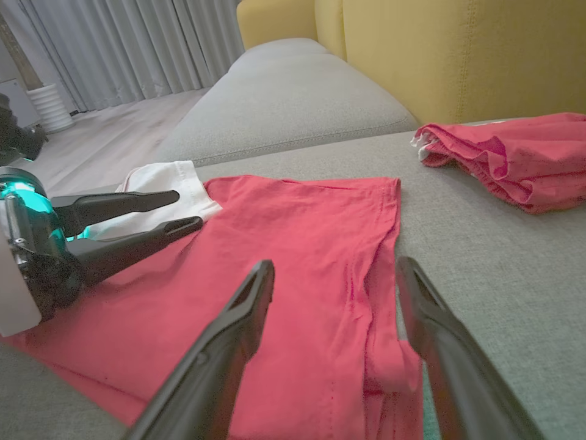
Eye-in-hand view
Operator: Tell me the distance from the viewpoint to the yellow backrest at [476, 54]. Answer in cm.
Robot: 45.6 centimeters
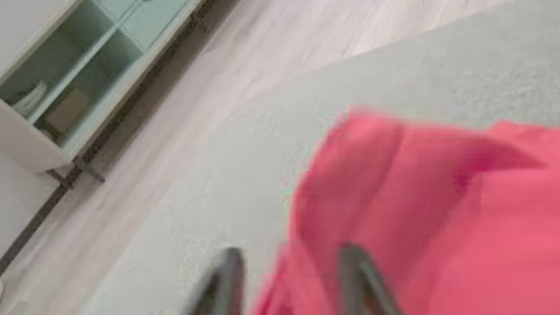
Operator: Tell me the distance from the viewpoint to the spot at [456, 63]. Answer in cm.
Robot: 32.5 centimeters
